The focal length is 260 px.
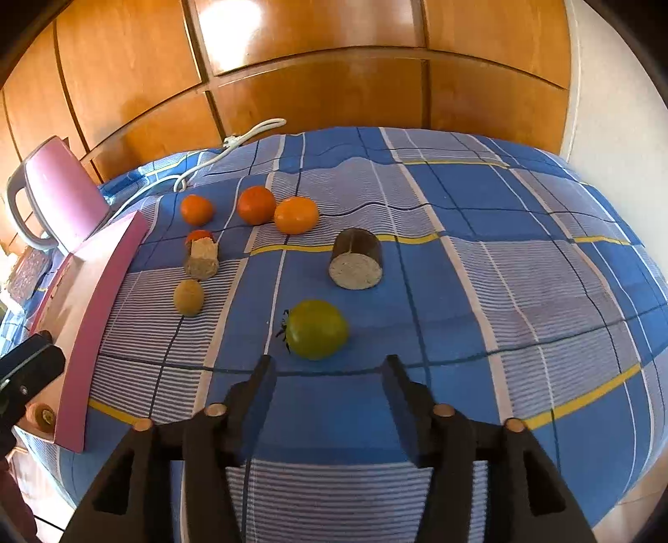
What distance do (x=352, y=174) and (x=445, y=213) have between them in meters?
0.119

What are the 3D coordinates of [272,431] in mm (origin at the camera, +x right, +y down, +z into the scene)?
(-29, 73, 119)

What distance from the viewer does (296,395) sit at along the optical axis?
0.131m

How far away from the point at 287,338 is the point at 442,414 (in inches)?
3.57

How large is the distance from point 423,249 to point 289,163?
23.6cm

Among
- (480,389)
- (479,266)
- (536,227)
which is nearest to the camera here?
(480,389)

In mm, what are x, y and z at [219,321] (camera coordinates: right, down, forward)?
(-77, 21, 171)

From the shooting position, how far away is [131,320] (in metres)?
0.184

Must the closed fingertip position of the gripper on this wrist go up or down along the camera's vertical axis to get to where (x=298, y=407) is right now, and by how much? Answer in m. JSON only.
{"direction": "down", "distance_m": 0.025}

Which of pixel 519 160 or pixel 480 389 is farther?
pixel 519 160

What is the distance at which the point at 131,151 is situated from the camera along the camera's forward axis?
1.270ft

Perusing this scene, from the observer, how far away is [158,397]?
13.5cm

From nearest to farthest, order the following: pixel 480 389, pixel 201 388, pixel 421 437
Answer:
1. pixel 421 437
2. pixel 480 389
3. pixel 201 388

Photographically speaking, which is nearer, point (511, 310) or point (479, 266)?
point (511, 310)

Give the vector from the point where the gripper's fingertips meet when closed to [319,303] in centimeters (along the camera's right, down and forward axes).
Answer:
(-0.5, -3.0, 1.1)

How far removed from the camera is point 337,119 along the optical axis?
39.1 cm

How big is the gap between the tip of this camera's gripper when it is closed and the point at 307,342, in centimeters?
1.6

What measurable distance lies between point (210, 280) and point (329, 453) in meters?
0.165

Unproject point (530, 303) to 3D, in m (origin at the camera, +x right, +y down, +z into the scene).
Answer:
(0.146, 0.008, 0.143)

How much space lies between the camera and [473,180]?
0.252 m

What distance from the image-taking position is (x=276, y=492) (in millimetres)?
96

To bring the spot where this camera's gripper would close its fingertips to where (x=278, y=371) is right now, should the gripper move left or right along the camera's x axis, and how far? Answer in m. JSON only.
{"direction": "left", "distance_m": 0.029}

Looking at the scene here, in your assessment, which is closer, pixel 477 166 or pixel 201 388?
pixel 201 388

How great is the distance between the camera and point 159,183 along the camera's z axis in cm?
39.4

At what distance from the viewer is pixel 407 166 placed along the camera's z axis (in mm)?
286

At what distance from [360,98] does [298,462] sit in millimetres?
501

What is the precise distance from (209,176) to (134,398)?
0.335 meters
